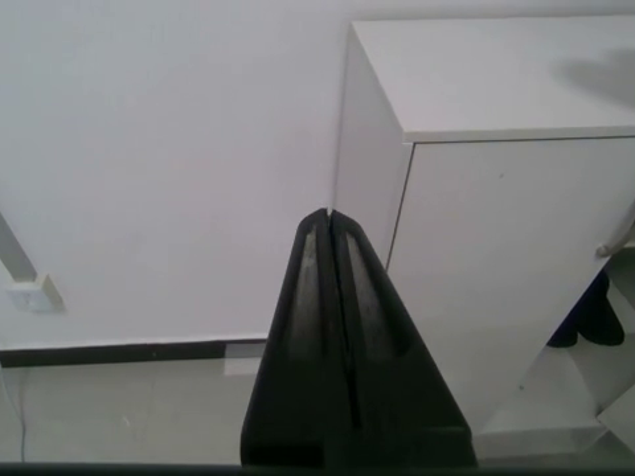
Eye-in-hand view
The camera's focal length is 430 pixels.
Query: Where along the depth axis is point 230,82, counting from the camera, in mm?
Result: ~528 mm
Query: From where the camera sits, does point 249,247 lie nearer than point 465,25?
Result: no
Query: What's the range from the camera to point 152,187, in mm?
Result: ~620 mm
Query: Point 527,35 or point 216,86: which one is nearer the camera?
Result: point 527,35
Query: How far is point 465,25 from point 527,35, in mm?
Result: ~61 mm
Query: How far apart are point 523,323 and point 230,82 in real space, point to point, in mm?
Result: ~443 mm
Query: From this vantage point, how far off is point 523,323, in mm?
Result: ~498 mm
